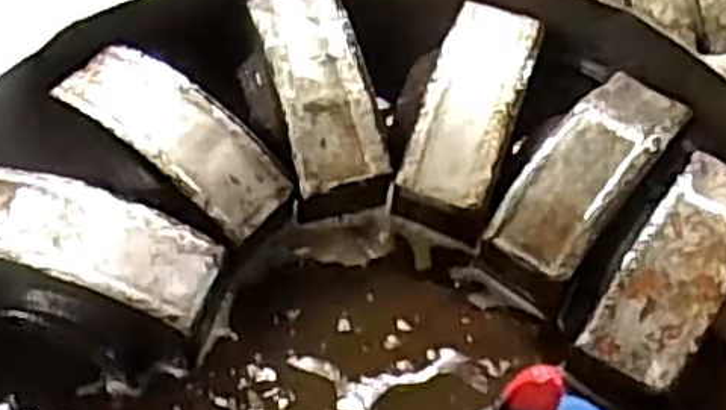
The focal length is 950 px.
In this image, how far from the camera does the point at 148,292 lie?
53.2 centimetres

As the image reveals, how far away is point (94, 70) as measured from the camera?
62.3cm

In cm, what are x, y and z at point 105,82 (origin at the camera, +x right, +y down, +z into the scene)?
(-16.8, -8.0, 61.3)

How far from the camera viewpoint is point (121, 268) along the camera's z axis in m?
0.531

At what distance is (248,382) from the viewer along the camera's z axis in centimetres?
57.5

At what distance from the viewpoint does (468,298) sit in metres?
0.616

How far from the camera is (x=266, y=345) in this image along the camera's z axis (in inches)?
23.27

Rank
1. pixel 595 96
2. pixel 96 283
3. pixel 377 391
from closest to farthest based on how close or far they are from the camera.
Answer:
pixel 96 283
pixel 377 391
pixel 595 96

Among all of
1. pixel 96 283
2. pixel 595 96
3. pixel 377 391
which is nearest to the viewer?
pixel 96 283

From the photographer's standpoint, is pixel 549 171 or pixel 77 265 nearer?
pixel 77 265

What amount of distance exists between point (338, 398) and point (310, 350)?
3.8 cm

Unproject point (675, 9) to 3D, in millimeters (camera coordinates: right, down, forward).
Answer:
(335, -209, 1029)

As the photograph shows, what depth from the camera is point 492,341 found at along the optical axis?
605mm

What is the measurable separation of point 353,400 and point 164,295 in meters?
0.130

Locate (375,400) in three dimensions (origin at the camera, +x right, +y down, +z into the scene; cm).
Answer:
(0.8, 11.8, 57.2)

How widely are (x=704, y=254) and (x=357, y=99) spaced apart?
23.1cm

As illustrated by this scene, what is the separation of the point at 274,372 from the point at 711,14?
2.289 feet

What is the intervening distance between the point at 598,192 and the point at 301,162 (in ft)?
0.606

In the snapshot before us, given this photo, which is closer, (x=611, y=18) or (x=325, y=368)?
(x=325, y=368)

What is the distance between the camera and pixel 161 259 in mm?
544

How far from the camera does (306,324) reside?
601mm

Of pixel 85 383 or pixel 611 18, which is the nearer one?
pixel 85 383

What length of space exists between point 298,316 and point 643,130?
250mm
